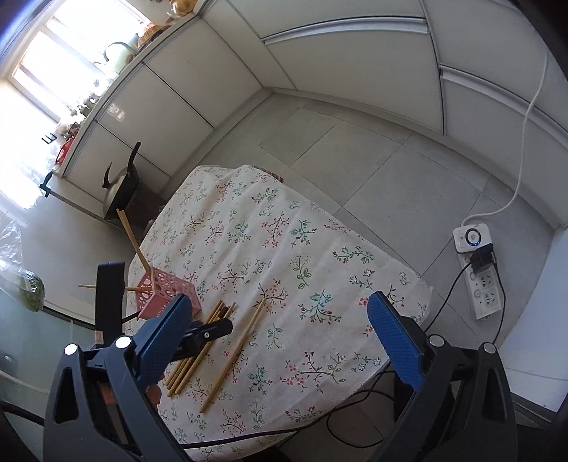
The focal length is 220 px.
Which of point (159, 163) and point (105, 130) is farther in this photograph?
point (159, 163)

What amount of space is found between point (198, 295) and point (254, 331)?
0.151 m

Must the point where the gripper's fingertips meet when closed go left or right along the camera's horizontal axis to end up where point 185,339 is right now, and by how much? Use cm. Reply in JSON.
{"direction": "left", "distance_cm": 8.5}

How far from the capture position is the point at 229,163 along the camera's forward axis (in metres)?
1.078

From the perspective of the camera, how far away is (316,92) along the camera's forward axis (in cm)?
79.3

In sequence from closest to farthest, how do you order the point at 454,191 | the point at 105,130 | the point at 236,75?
the point at 454,191 → the point at 105,130 → the point at 236,75

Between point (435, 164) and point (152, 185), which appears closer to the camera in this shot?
point (435, 164)

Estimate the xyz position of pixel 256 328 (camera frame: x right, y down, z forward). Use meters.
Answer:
(-0.035, 0.135, 0.293)

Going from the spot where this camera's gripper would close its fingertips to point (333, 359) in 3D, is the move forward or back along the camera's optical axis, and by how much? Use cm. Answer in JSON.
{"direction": "forward", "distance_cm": 9.0}

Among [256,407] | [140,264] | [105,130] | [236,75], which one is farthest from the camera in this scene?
[236,75]

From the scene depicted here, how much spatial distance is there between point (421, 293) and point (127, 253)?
4.159 ft

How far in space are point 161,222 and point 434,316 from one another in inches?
29.96

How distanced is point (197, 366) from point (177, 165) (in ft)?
3.995

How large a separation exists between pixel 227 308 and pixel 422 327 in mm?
409

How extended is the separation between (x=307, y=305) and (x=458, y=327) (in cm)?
37.3

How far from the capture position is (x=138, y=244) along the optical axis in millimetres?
1128

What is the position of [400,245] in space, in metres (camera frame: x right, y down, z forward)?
(0.296, 0.026, 0.480)

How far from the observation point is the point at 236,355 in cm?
28.6

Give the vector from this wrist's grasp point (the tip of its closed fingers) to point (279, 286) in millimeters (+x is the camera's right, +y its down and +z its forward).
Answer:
(-2, 36, 172)

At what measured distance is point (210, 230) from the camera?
1.470ft

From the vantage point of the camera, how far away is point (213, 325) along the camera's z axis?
0.691ft

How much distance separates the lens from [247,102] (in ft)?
3.885

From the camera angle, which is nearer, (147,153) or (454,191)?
(454,191)

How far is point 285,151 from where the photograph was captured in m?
0.869

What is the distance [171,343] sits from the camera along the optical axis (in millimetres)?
82

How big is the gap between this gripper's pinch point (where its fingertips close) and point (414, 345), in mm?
82

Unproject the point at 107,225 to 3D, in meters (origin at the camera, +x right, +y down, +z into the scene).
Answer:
(-0.994, -0.053, 0.966)
